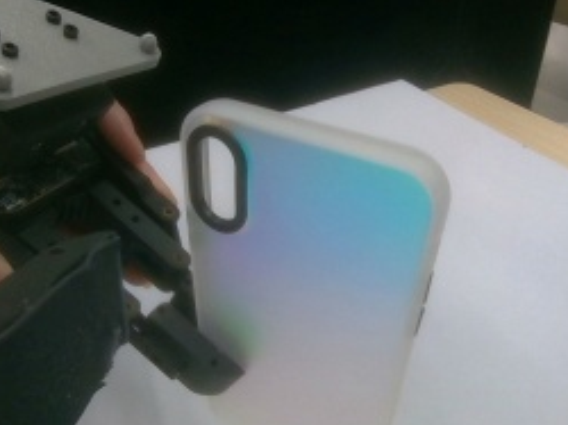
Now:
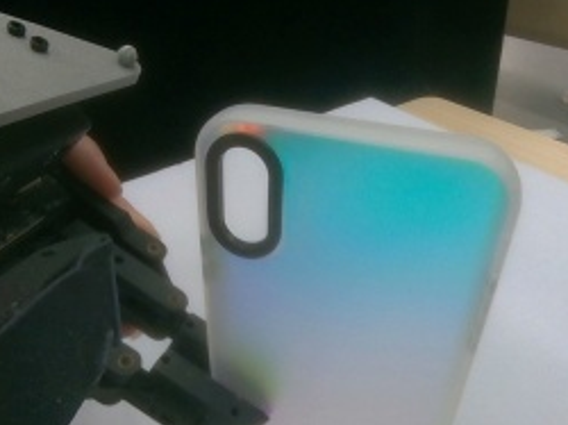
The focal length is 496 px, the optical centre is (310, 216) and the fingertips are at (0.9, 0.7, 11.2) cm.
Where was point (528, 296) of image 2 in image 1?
[530, 285]
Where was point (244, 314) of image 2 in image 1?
[223, 279]
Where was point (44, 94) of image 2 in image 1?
[69, 76]
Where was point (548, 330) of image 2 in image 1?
[546, 319]
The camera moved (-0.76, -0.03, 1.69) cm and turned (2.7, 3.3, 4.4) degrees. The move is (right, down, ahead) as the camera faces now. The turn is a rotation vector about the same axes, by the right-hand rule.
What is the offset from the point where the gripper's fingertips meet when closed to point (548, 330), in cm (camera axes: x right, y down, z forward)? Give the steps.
Same point in image 1: (546, 319)
Lens distortion: small
Without the rotation = (546, 319) rotated by (-2.7, -3.3, -4.4) degrees = (522, 324)
Parallax in x = 522 - 548 = -26 px
Pixels from centre = 522 - 310 = 212 px
Depth = (focal length * move right - pixels from centre * move ahead) / parallax = (496 * (-0.76) - 212 * 1.69) / (-26) = (-376.96 - 358.28) / (-26) = -735.24 / (-26) = 28.3 cm
Right of the camera ~ 13.7 cm
Down from the camera ~ 6.6 cm
From the fingertips = (right, down, depth) - fingertips = (13.7, 6.6, 28.3) - (0.9, 0.7, 11.2) = (12.8, 5.9, 17.1) cm
Is that point where the fingertips would close? no
